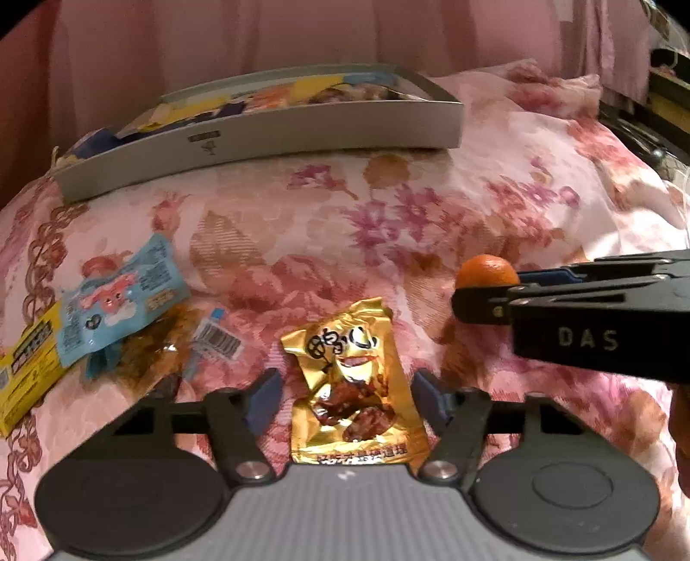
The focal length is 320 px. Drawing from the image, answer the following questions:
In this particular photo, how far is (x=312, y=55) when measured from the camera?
42.9 cm

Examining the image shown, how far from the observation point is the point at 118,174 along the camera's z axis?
7.58 inches

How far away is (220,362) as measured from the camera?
150 millimetres

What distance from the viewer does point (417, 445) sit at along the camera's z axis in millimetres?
133

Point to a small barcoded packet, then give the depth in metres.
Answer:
(214, 341), 0.156 metres

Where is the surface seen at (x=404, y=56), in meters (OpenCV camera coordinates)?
(0.105, -0.445, 0.452)

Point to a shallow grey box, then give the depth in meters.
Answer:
[258,137], 0.191 meters

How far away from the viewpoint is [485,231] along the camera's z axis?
200mm

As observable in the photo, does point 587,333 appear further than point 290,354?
No

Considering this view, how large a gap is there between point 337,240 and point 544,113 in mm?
392

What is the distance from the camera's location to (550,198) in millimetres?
216

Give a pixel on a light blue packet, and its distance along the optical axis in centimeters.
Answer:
[121,294], 14.7 centimeters

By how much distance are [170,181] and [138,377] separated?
0.470 ft

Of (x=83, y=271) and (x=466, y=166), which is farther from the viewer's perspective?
(x=466, y=166)

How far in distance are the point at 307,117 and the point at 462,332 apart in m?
0.167

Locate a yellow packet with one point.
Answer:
(26,371)

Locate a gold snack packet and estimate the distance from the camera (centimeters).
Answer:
[349,389], 14.6 centimeters

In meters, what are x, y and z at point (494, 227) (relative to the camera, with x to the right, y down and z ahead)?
(0.101, -0.050, 0.200)

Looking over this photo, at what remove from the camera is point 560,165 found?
0.226 metres

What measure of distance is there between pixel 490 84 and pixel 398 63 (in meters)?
0.236

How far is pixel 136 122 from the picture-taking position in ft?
0.974
